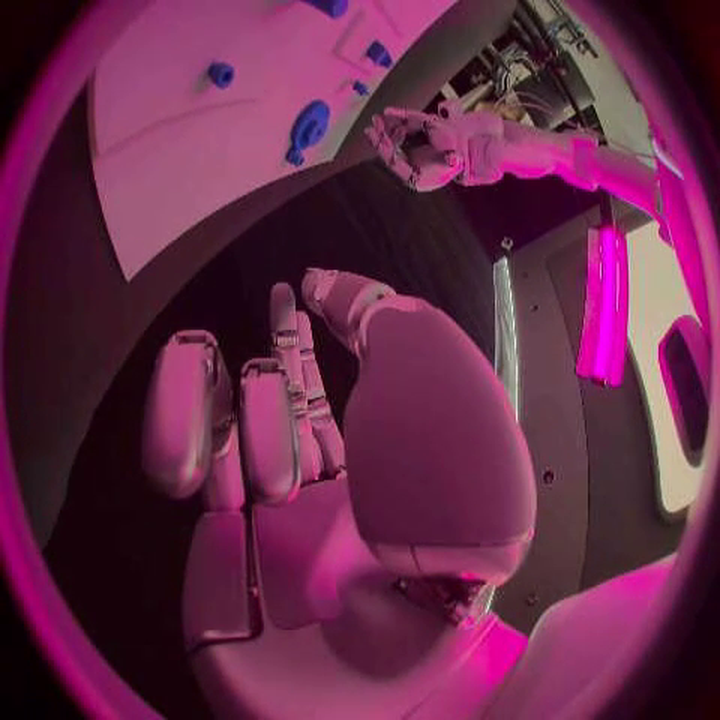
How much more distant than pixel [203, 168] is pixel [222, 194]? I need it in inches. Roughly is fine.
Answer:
2
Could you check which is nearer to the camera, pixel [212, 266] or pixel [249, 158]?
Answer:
pixel [249, 158]
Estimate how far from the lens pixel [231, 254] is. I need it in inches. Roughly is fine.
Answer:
10
